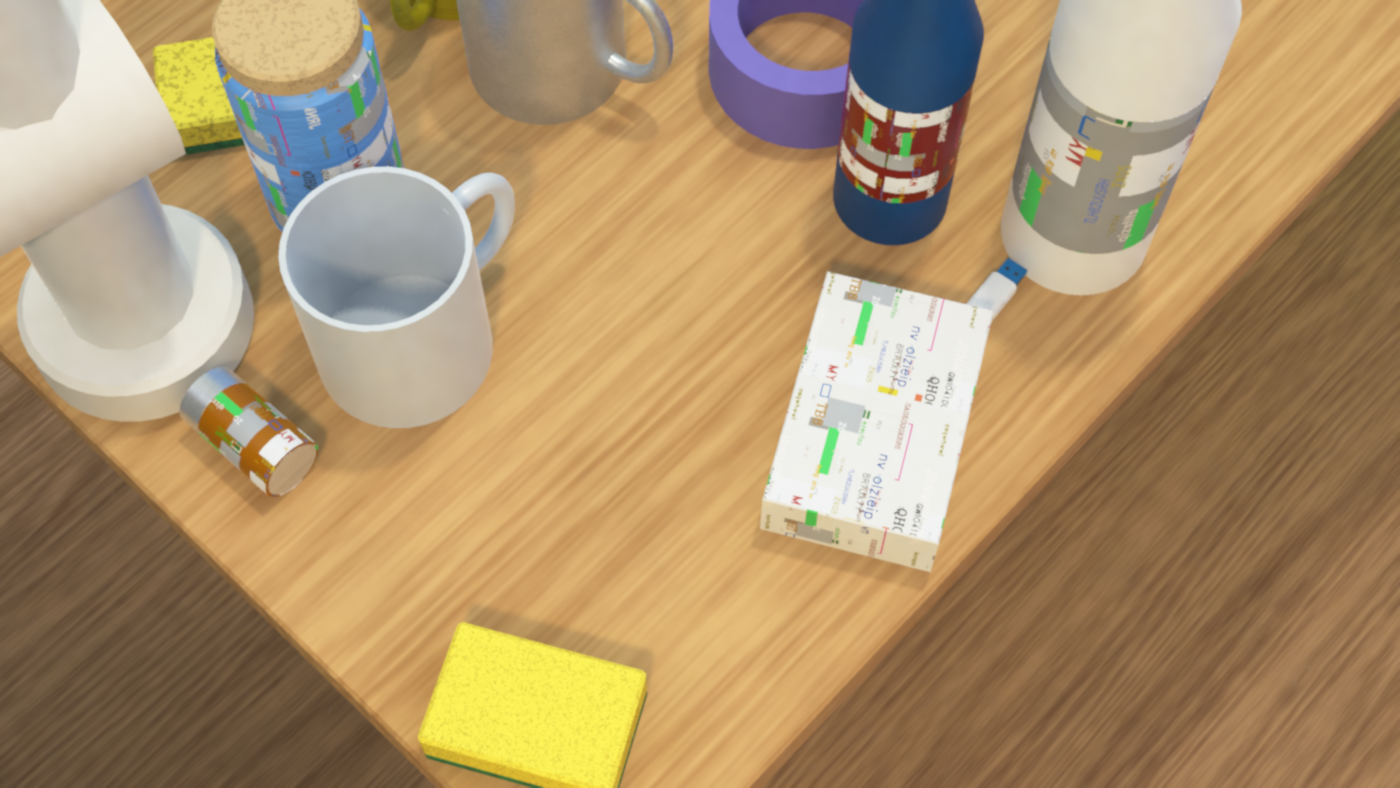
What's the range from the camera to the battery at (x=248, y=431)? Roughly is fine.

35 inches

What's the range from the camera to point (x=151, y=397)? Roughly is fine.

35 inches

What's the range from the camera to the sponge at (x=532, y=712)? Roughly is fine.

32 inches

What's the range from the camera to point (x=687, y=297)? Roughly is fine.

38 inches

